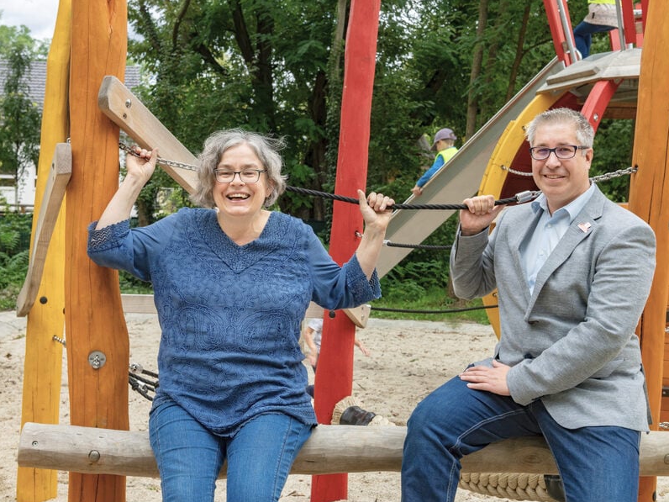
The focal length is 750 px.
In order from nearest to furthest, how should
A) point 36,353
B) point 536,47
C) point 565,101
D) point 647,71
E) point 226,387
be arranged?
point 226,387 → point 647,71 → point 36,353 → point 565,101 → point 536,47

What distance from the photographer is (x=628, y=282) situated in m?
2.20

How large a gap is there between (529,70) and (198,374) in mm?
10851

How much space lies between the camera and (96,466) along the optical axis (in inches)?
94.4

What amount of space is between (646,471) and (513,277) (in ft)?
2.60

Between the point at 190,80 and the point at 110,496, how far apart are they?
39.8 ft

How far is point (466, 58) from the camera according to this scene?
1184cm

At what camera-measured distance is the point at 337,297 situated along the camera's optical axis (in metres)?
2.48

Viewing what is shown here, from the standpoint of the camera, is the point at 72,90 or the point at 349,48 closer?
the point at 72,90

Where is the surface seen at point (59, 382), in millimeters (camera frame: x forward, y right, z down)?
(3765, -1393, 663)

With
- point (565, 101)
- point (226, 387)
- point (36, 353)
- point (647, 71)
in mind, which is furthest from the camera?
point (565, 101)

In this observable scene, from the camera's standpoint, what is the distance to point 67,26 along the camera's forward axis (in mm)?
3674

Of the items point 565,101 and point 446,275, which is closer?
point 565,101

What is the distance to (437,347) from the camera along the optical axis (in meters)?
7.96

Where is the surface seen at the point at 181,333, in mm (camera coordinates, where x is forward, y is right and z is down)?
(2302, -470, 254)

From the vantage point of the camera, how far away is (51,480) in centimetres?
372

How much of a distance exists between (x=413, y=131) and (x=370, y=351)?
5950 millimetres

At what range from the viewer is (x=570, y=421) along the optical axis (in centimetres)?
223

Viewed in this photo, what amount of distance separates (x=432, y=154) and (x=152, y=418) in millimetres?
10824

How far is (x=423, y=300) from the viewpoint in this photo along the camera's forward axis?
10891mm

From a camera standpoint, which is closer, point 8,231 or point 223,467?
point 223,467

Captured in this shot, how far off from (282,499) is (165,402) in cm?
183

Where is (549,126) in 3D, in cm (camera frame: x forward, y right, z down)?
(236, 67, -39)
